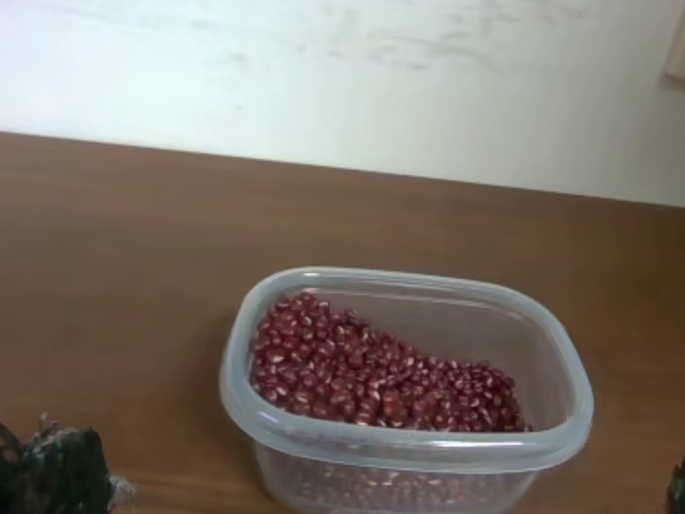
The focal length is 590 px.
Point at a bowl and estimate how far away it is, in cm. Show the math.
Pixel: (343, 469)
Edge pixels: (222, 382), (592, 413)
Size in pixels = sqrt((592 - 222)**2 + (413 - 382)**2) = 371 px
Real size ~ 15.5 cm
Distance from the camera = focal length * real size / size in pixels = 590 * 15.5 / 371 = 24.6 cm
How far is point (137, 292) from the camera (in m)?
0.40
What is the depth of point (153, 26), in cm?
54.6
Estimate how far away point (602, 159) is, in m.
0.65
